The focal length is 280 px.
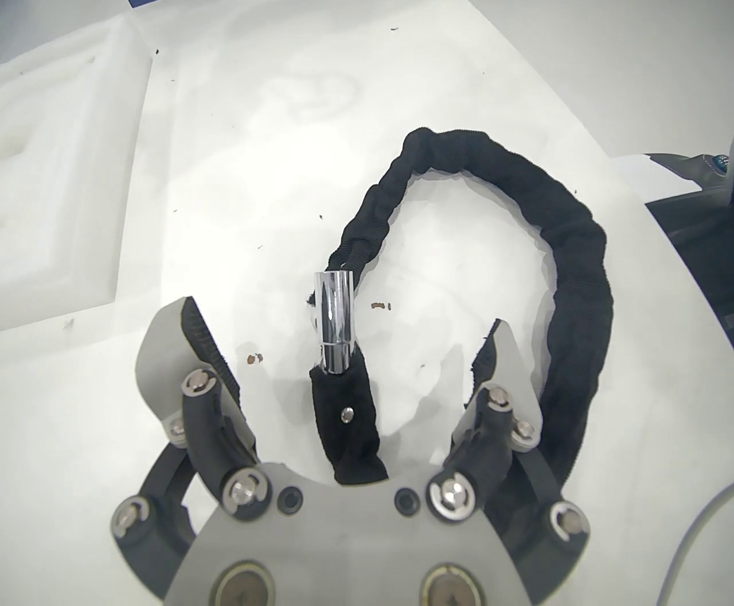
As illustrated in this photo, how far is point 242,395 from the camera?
151 millimetres

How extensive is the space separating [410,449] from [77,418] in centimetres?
19.1

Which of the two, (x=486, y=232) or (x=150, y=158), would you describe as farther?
(x=150, y=158)

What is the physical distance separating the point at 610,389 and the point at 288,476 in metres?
0.177

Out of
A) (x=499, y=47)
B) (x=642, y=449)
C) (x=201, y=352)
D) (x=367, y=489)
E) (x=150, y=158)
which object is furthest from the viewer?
(x=499, y=47)

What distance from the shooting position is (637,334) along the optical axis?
15.1 cm

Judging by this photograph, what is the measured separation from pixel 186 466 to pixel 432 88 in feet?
1.018

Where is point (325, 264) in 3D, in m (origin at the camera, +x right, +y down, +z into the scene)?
(-0.016, -0.028, 0.177)

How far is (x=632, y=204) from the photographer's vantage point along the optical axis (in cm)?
18.3

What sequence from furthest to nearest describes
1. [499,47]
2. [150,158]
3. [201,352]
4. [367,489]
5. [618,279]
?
[499,47], [150,158], [618,279], [201,352], [367,489]

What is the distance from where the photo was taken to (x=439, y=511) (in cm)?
5.4

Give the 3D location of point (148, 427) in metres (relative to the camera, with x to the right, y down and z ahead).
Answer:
(-0.113, 0.066, 0.147)

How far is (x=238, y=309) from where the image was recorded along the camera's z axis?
0.556ft

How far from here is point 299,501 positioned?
5.9 centimetres

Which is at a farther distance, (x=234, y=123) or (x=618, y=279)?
(x=234, y=123)

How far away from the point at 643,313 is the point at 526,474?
0.161m

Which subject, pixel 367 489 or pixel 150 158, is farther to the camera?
pixel 150 158

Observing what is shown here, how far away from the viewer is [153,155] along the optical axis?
0.222 metres

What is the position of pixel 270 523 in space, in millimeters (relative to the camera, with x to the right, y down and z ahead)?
(-17, 44, 54)

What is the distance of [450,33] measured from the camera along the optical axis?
26.2 centimetres

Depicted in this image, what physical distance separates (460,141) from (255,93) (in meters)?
0.194

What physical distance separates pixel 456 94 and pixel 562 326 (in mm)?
214

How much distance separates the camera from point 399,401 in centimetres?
14.6
